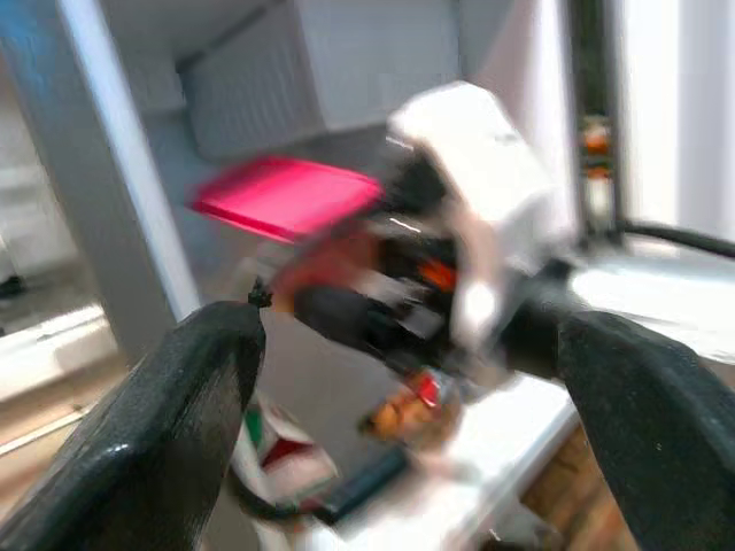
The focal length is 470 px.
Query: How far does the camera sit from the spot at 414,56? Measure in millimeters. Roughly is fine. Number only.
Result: 408
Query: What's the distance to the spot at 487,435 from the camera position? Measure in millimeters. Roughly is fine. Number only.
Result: 423
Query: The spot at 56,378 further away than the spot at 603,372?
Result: Yes.
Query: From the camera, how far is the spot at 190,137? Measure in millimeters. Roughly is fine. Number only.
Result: 498
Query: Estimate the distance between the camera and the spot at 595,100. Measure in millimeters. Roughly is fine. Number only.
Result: 382
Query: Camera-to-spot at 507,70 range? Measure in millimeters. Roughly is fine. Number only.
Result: 420
